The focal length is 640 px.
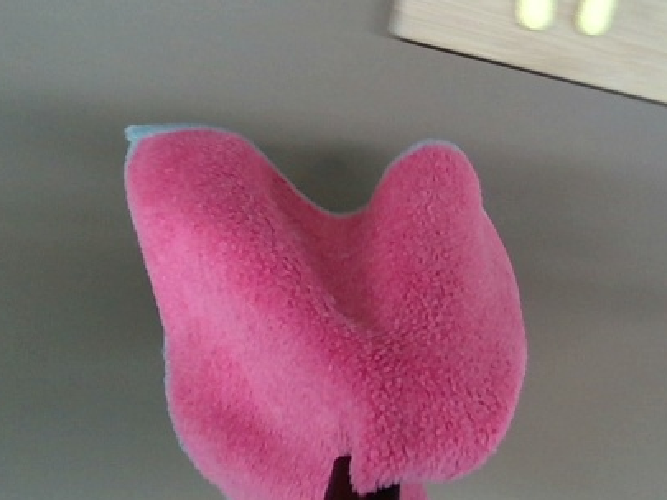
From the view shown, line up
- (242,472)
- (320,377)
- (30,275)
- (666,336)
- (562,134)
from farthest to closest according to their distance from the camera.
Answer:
1. (666,336)
2. (562,134)
3. (30,275)
4. (242,472)
5. (320,377)

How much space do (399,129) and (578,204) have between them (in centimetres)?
16.6

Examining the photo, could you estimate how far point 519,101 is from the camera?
0.448 meters

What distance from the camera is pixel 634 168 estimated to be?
1.609 ft

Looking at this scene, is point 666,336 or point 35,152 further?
point 666,336

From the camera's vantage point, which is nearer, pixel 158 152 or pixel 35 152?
pixel 158 152

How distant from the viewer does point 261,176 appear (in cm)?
19.9

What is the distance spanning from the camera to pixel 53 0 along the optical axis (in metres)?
0.372

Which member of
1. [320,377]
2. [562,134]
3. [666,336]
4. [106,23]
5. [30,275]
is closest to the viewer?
[320,377]

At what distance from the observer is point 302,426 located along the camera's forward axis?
0.165 meters

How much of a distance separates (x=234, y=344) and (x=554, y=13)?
0.355 metres

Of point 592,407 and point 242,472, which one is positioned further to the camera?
point 592,407

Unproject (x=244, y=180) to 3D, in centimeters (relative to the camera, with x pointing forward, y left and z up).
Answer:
(19.3, 2.6, 2.1)

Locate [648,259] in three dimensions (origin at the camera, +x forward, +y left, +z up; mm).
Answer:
(531, -275, -8)

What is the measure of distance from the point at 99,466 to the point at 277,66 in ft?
1.036

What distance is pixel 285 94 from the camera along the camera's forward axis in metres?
0.418

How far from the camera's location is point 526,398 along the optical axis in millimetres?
555

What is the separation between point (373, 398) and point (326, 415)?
15 millimetres

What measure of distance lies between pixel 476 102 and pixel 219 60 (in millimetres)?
175

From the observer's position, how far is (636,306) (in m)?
0.548

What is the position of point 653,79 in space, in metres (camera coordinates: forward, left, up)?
(0.458, -0.241, 0.129)

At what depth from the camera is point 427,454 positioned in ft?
0.467

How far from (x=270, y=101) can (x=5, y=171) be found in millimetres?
162
